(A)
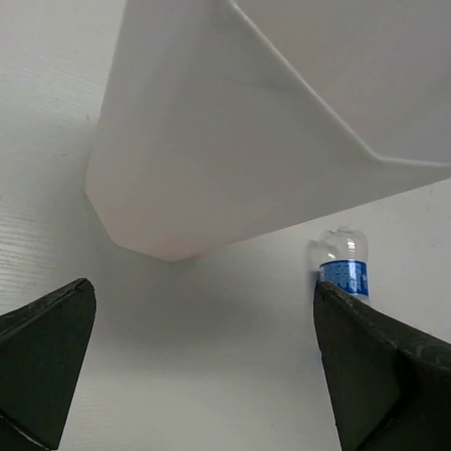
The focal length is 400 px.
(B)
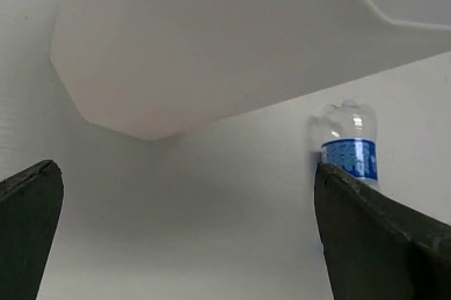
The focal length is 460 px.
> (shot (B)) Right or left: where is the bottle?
right
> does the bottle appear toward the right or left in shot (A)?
right
